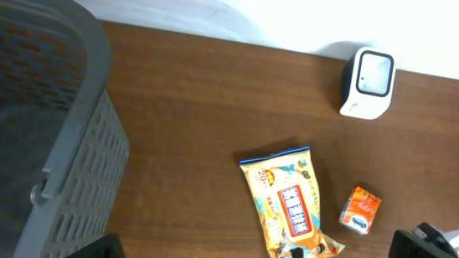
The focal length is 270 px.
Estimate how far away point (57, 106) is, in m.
0.462
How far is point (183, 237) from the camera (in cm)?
47.4
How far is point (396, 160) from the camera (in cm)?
58.7
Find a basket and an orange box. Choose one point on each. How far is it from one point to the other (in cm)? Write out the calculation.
Basket: pixel (46, 107), depth: about 47.0 cm
Orange box: pixel (359, 212), depth: about 51.6 cm
Gap in the image plane: about 59.5 cm
Depth gap = 51.6 - 47.0 = 4.6 cm
Distance = sqrt(gap in the image plane^2 + depth gap^2) = sqrt(59.5^2 + 4.6^2) = 59.7 cm
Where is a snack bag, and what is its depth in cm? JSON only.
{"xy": [279, 172], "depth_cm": 50.0}
